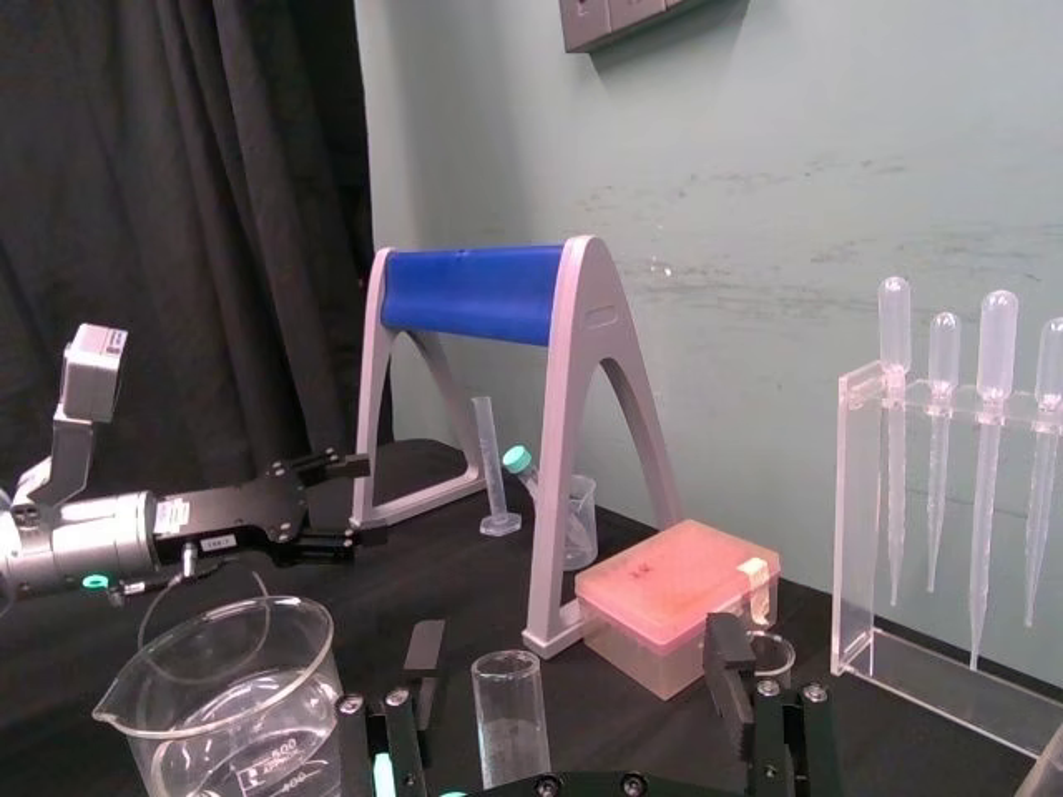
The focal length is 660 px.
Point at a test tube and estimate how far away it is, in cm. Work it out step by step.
Pixel: (504, 522)
Edge pixels: (494, 423), (501, 535)
Size in the image = sqrt((501 - 494)^2 + (535 - 423)^2) = 112 px
Actual size ≈ 11.1 cm
Depth = focal length * actual size / size in the image = 660 * 11.1 / 112 = 65.4 cm
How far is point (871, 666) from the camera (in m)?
0.399
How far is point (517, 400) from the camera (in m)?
1.247
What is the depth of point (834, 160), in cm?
65.1
